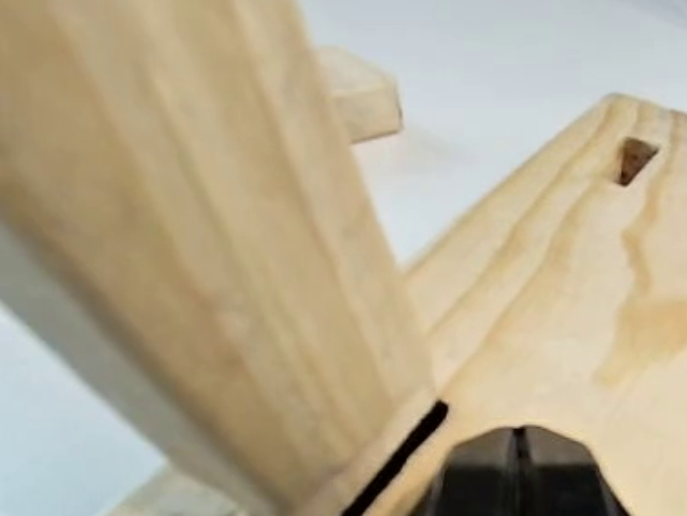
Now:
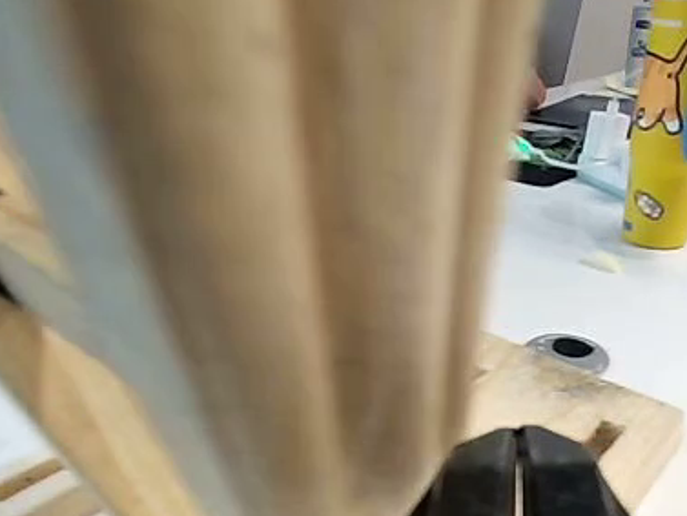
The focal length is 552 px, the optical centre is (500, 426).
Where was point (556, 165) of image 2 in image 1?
out of view
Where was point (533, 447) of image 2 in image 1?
on the gripper
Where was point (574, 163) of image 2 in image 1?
out of view
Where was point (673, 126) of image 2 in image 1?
out of view
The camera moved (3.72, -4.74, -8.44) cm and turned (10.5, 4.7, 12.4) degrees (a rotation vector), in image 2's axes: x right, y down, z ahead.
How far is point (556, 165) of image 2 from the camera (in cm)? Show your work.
Match in image 1: out of view, so can't triangulate
Depth ≈ 74.8 cm
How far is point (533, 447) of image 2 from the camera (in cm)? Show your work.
Match in image 1: it moves with the camera, so can't triangulate
Depth ≈ 8.7 cm
